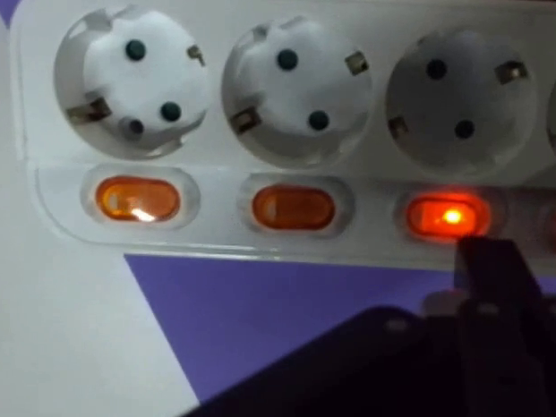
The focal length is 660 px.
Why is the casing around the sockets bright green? The casing around the sockets isn't green; it is white.
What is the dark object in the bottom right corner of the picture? Part of the gripper
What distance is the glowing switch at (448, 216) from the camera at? 17.4 centimetres
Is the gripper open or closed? It looks closed
